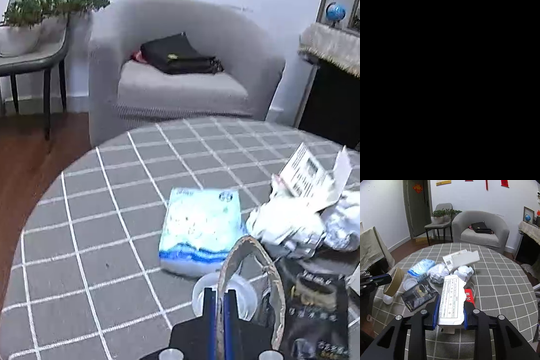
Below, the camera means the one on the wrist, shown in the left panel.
**Before I pick it up, is the blue tissue pack at (199, 225) wider than 30 mm?**
yes

**What distance separates the blue tissue pack at (199, 225) from the camera?**
That's 211 mm.

**Quick one: depth of the round table at (85, 210)?**
The camera is 226 mm from the round table at (85, 210).

